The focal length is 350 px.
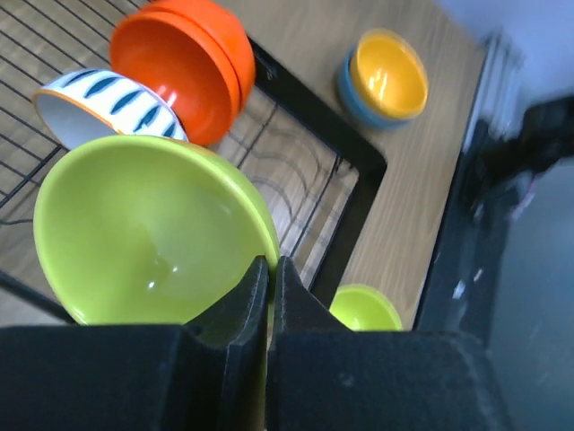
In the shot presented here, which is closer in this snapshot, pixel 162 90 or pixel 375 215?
pixel 162 90

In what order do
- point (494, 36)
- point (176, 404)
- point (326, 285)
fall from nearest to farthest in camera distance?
1. point (176, 404)
2. point (326, 285)
3. point (494, 36)

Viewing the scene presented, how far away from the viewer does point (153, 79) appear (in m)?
0.302

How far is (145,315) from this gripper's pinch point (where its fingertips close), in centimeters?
6.9

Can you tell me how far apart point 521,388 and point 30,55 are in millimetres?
703

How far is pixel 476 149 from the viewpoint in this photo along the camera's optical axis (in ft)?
1.869

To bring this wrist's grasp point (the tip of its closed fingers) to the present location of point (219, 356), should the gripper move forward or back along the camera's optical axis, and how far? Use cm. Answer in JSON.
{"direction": "back", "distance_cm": 10.5}

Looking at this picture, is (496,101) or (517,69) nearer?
(496,101)

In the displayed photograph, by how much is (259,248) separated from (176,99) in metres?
0.216

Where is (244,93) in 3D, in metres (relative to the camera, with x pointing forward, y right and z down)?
(0.292, -0.038, -0.105)

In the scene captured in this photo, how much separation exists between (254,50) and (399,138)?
254 millimetres

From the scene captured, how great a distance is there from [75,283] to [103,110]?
0.361ft

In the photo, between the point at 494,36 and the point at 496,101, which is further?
the point at 494,36

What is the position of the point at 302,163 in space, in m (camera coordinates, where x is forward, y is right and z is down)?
(0.412, 0.015, -0.065)

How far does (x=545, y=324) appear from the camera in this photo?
552 mm

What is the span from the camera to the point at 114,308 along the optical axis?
0.159 m

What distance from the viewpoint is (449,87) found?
587 millimetres

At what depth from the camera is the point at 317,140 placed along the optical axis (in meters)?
0.406

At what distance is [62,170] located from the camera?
0.413 ft

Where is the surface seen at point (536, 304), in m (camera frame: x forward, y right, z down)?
(0.554, 0.394, 0.135)

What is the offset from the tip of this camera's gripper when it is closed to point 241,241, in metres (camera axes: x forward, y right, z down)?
(0.017, -0.016, -0.009)

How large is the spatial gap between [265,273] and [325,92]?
385 mm

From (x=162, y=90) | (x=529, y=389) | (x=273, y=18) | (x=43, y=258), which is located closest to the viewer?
(x=43, y=258)

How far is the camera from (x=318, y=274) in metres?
0.372

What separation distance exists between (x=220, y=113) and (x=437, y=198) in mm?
349

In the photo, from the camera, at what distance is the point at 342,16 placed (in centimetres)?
50.6

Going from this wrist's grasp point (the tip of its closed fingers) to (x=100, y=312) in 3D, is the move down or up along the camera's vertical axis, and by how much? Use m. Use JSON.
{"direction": "down", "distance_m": 0.022}
